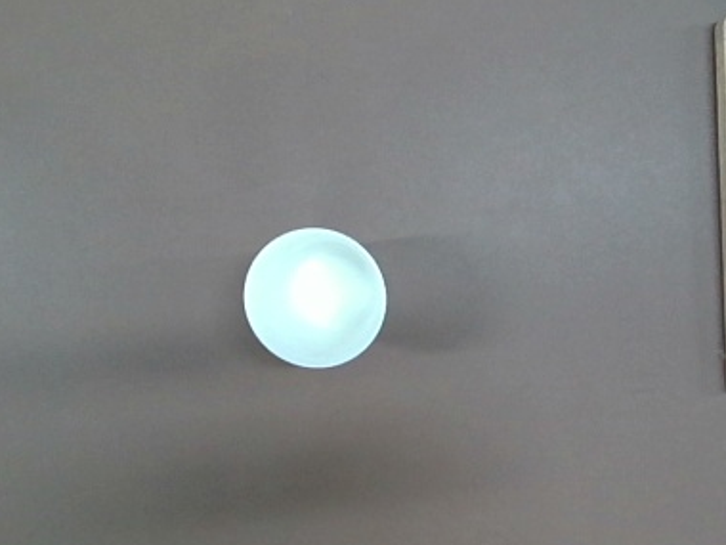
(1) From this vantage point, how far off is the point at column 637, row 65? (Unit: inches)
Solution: about 18.1in
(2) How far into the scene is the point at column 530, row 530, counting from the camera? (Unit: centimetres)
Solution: about 47.6cm
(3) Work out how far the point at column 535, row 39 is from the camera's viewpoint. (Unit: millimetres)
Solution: about 467mm
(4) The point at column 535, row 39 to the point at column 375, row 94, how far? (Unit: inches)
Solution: about 4.2in
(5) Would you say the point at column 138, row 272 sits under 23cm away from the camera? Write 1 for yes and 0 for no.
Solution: 0
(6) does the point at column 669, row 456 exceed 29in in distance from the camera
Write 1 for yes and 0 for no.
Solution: 0
